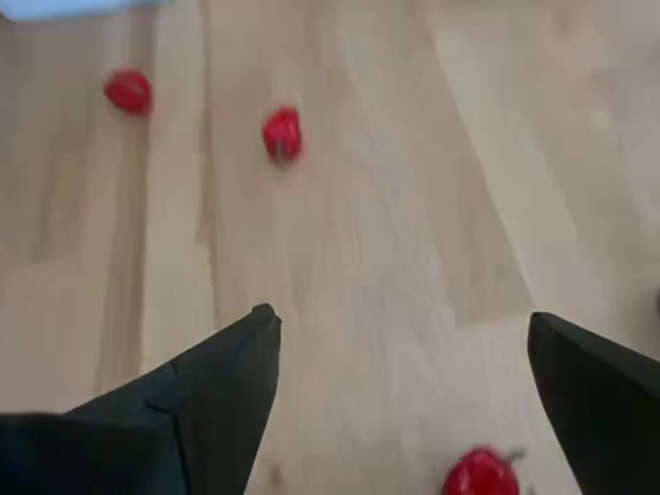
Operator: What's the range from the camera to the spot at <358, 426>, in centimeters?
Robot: 23.8 cm
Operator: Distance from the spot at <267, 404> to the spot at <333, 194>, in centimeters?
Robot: 22.7 cm
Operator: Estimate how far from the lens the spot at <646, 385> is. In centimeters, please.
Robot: 6.6 cm
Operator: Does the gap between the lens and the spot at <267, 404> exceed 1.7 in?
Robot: Yes
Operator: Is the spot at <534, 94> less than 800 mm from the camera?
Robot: Yes
